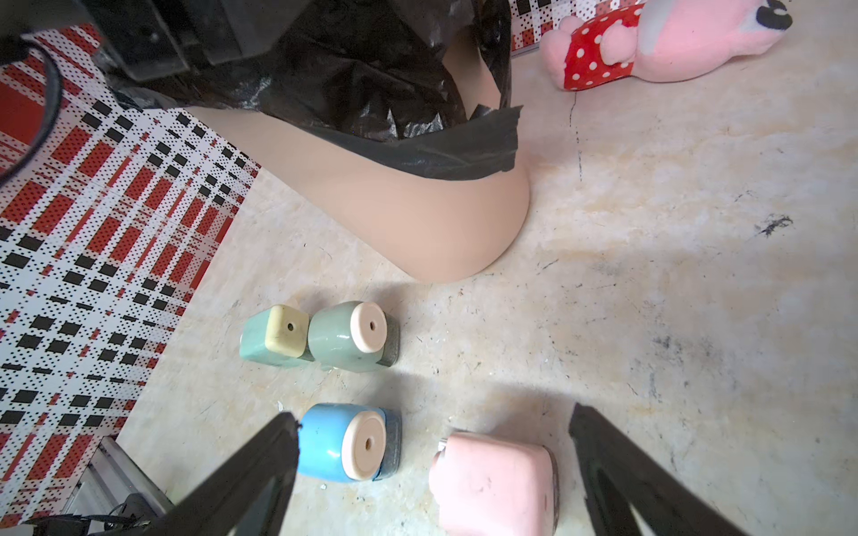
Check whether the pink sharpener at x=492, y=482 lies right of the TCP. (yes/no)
Yes

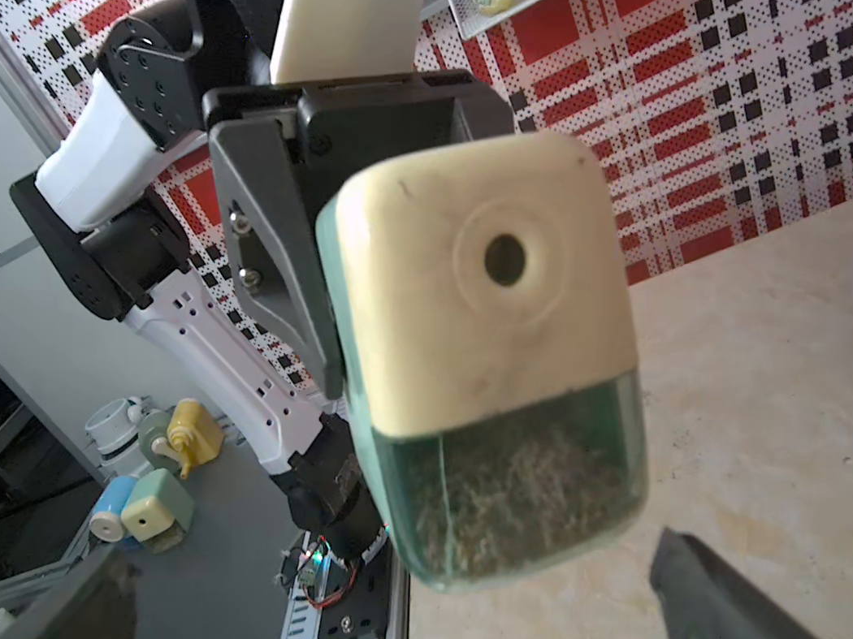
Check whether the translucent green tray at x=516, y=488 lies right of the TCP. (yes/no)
Yes

